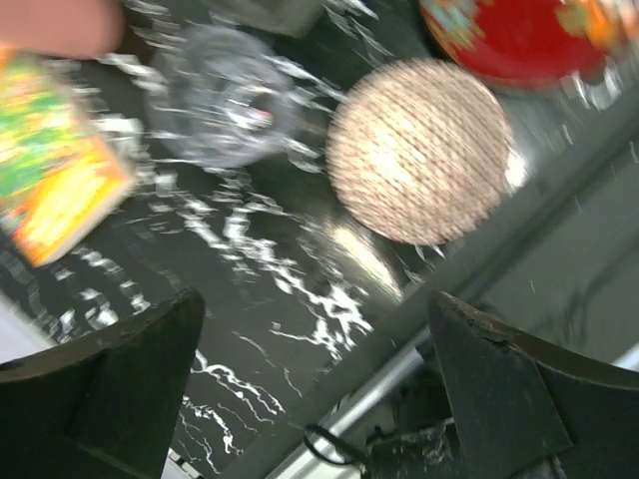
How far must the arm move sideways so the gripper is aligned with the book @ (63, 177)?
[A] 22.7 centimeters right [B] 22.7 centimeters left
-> [B] 22.7 centimeters left
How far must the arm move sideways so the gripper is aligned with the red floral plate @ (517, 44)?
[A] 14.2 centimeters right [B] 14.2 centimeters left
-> [A] 14.2 centimeters right
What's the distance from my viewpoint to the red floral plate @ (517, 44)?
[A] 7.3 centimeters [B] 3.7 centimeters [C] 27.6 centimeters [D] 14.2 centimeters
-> [C] 27.6 centimeters
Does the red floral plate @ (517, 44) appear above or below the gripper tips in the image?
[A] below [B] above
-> [B] above
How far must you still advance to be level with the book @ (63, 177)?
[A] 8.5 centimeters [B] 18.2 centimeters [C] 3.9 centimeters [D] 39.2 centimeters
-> [B] 18.2 centimeters
